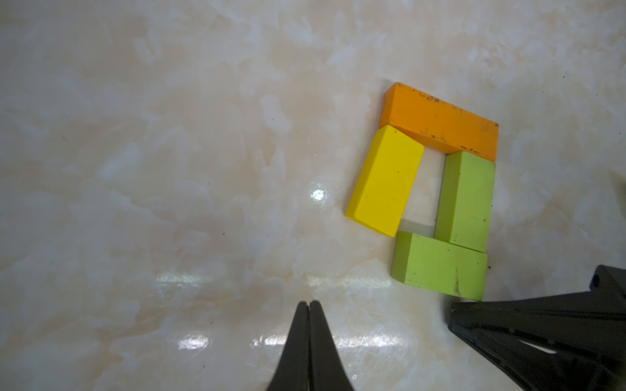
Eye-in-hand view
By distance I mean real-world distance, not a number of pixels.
Between the spot at (x=318, y=345) and the spot at (x=210, y=296), how far is it?

I get 0.078 meters.

Quick one: depth of the spot at (x=492, y=91)?

The camera is 0.179 meters from the spot at (x=492, y=91).

Estimate how far the spot at (x=492, y=91) lies from the spot at (x=77, y=325) in the physical scene.

I'd say 0.306 meters.

Estimate the camera's range to the spot at (x=318, y=345).

0.069 meters from the camera.

how far is the spot at (x=274, y=199) from the spot at (x=413, y=254) in real life

Just about 0.091 meters.

Range to the spot at (x=210, y=296)?

Looks like 0.122 meters.

